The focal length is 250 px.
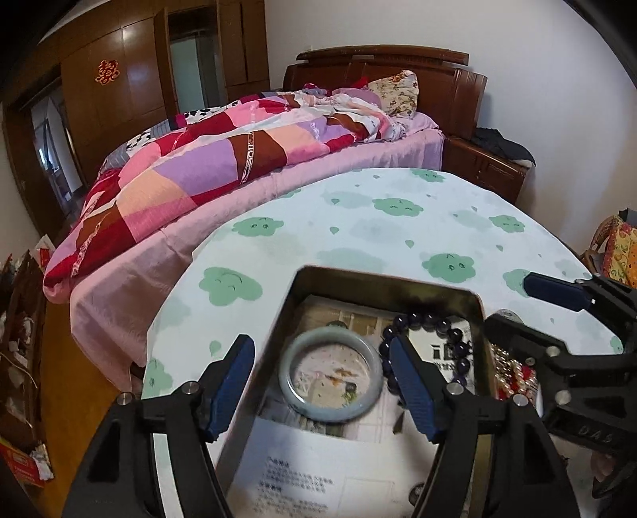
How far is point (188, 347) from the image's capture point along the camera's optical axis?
18.1 cm

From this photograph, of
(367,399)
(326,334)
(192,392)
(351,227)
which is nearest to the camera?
(192,392)

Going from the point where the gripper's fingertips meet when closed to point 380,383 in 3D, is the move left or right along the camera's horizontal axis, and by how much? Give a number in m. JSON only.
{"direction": "right", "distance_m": 0.041}

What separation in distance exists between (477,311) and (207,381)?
7.22 inches

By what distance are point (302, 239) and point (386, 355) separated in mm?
162

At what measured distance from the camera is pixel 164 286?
0.596m

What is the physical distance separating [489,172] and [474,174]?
104 mm

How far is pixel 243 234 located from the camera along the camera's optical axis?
0.283 metres

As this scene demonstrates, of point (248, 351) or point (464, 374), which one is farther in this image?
point (464, 374)

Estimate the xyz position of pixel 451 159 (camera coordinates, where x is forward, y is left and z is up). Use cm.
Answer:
(121.4, -78.5, 69.2)

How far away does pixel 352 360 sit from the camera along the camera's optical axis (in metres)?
0.179

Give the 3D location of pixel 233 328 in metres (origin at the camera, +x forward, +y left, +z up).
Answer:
(0.196, 0.074, -0.046)

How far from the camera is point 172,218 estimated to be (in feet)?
1.933

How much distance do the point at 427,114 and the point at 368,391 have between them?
168.6cm

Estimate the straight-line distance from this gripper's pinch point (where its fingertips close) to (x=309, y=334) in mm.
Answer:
50

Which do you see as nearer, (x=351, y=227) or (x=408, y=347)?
(x=408, y=347)

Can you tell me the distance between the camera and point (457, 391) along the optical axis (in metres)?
0.069

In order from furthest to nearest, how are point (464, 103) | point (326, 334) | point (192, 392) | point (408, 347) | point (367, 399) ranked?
point (464, 103)
point (326, 334)
point (367, 399)
point (408, 347)
point (192, 392)

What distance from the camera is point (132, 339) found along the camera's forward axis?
578mm

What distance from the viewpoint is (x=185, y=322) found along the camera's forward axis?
0.198 m

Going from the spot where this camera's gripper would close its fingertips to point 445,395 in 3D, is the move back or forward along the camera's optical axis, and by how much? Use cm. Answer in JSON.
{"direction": "back", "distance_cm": 6.1}

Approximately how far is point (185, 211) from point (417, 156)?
3.593ft

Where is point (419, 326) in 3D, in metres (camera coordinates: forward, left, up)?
(0.198, -0.085, -0.045)

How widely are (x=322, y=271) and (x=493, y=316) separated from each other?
0.129m

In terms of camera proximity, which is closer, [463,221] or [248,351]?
[248,351]

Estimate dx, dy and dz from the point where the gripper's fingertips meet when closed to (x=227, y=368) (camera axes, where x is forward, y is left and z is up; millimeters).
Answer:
(-45, 36, -2)

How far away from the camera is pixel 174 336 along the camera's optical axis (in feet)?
0.616
